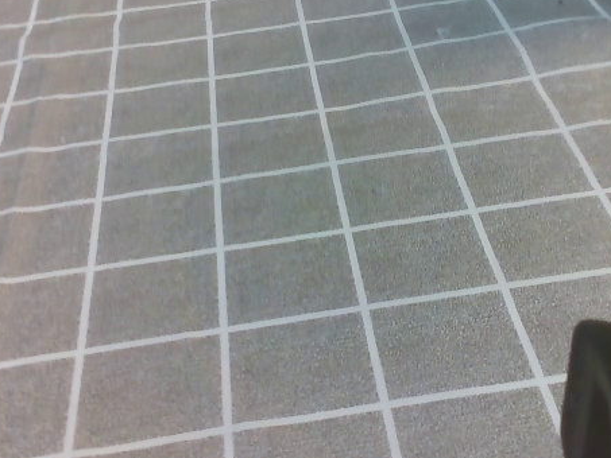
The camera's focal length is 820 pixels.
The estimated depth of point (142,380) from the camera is 10 inches.
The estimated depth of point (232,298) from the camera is 11 inches.
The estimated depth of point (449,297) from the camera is 11 inches.
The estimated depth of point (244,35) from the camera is 16 inches.
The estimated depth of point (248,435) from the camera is 10 inches.
